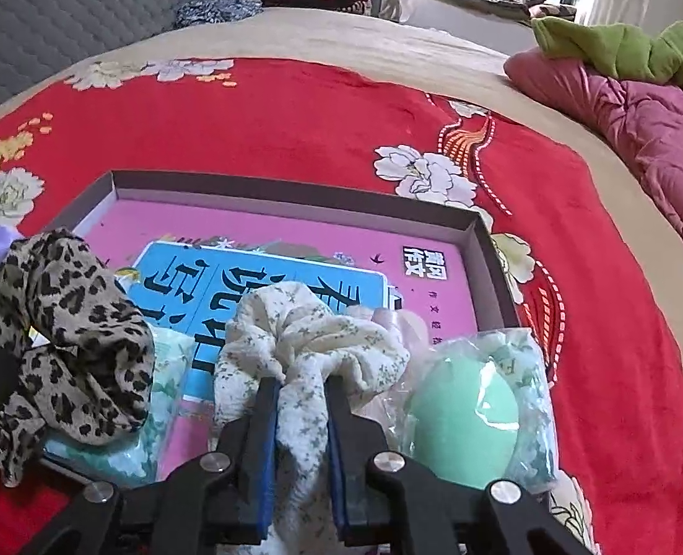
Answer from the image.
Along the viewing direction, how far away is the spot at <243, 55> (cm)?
63 centimeters
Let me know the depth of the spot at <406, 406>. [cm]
12 centimeters
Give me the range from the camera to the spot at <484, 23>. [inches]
82 inches
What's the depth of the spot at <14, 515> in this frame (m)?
0.10 meters
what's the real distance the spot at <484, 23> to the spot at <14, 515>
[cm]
298 centimeters
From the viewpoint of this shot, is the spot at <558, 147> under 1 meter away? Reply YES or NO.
YES
